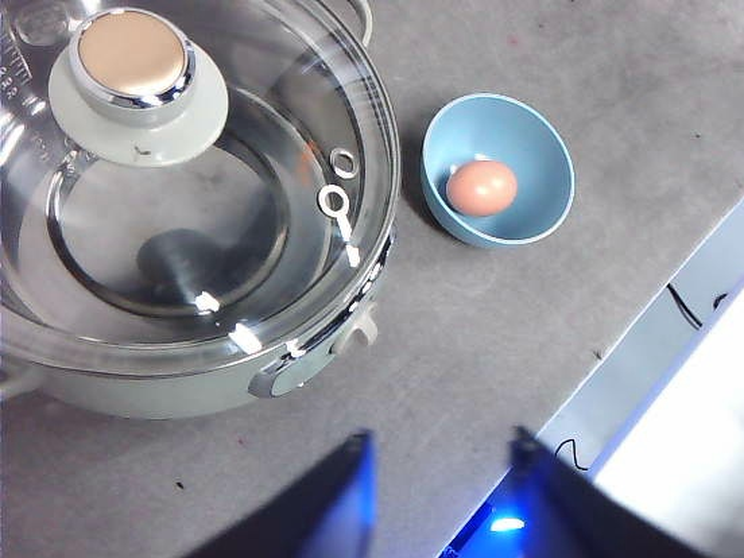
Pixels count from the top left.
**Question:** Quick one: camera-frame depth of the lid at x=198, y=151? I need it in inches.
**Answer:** 10.5 in

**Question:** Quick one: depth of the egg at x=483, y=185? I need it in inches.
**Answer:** 17.9 in

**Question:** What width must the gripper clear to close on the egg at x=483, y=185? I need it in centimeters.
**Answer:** 5.3 cm

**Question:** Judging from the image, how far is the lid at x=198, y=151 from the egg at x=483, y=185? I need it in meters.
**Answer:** 0.234 m

